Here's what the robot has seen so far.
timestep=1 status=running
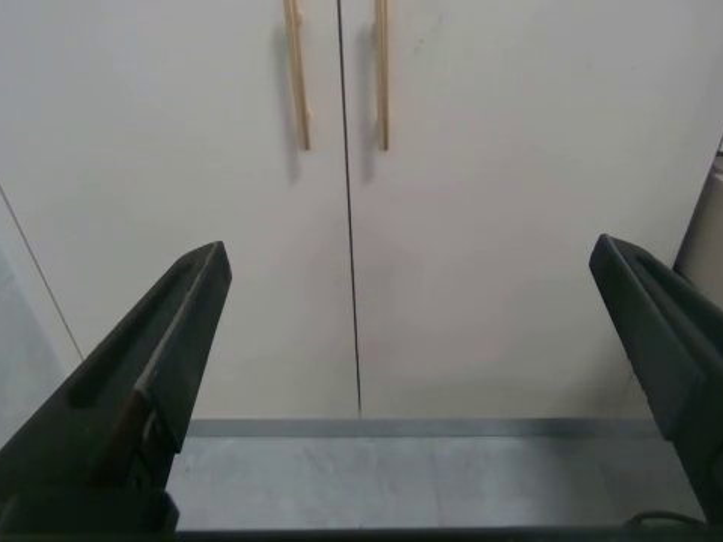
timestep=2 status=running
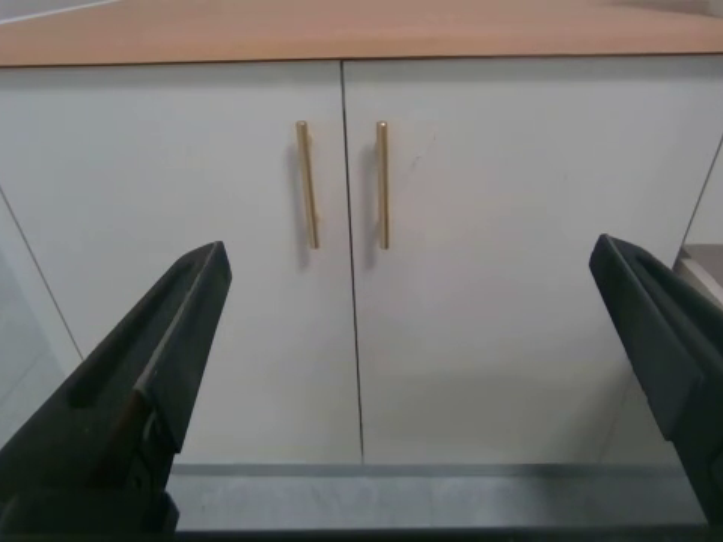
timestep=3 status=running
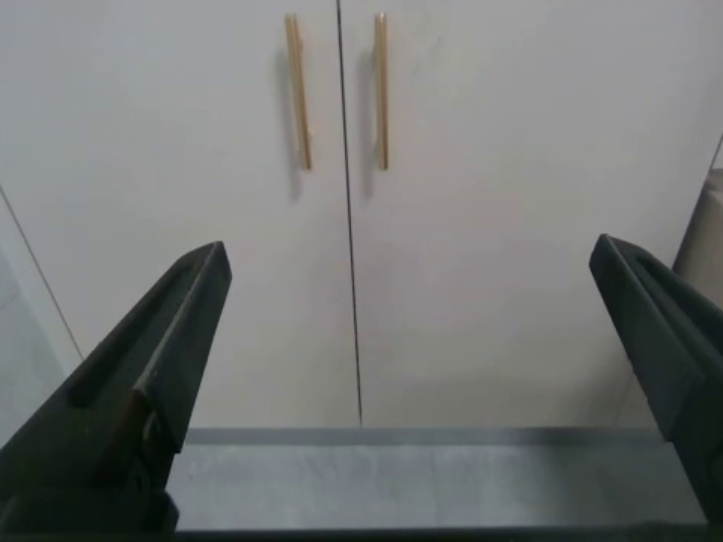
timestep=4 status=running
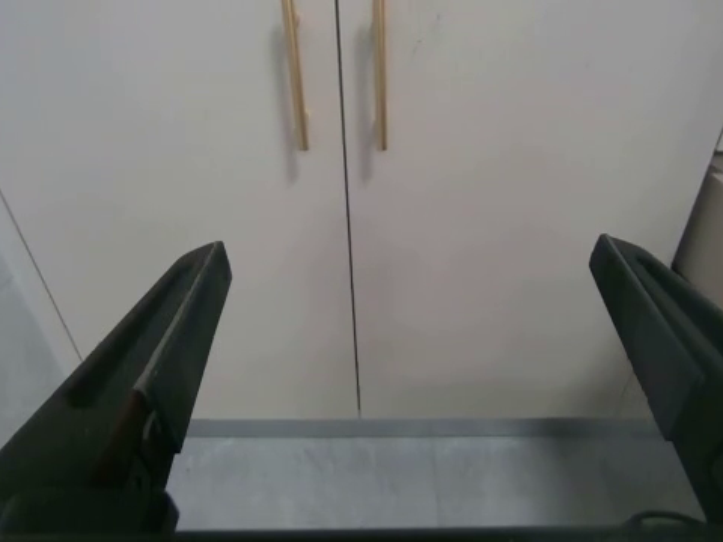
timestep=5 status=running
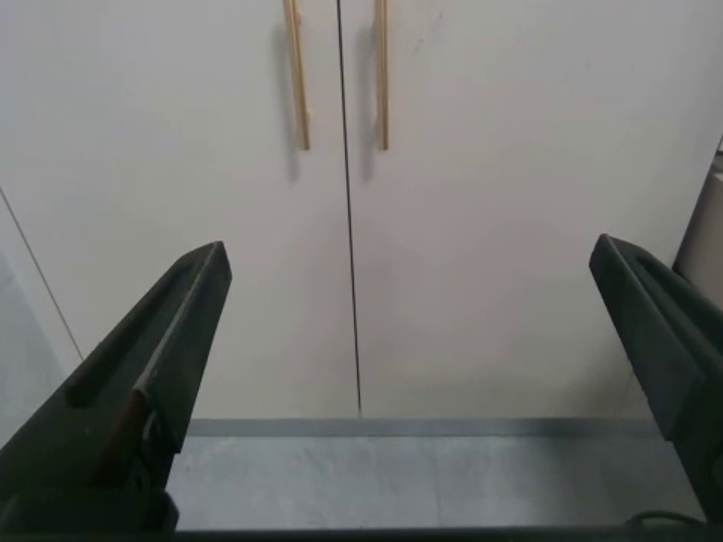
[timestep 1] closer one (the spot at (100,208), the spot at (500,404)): the spot at (100,208)
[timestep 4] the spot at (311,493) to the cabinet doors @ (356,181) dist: 515 millimetres
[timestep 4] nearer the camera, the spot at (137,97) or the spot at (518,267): the spot at (137,97)
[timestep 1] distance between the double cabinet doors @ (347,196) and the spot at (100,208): 285 millimetres
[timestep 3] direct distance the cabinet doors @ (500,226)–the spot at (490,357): 210 millimetres
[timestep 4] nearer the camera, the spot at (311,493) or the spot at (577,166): the spot at (577,166)
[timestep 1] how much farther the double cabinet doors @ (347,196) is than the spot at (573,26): 103 millimetres
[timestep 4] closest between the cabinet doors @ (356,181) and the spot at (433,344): the cabinet doors @ (356,181)
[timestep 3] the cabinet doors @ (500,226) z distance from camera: 574 millimetres
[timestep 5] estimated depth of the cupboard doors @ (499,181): 544 millimetres
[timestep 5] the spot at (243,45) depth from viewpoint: 473 millimetres
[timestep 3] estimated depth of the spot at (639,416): 752 millimetres
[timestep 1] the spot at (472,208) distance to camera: 563 millimetres
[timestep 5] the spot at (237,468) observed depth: 818 millimetres
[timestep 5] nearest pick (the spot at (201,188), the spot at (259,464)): the spot at (201,188)
